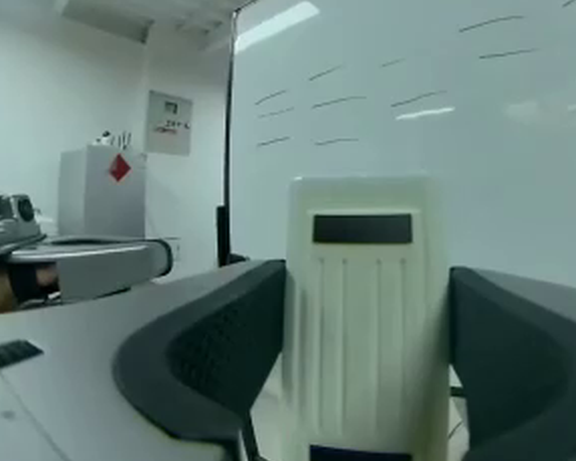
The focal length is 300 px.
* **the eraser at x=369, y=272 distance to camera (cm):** 9.4
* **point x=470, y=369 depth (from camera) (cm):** 7.9
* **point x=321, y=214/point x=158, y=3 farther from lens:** point x=158, y=3
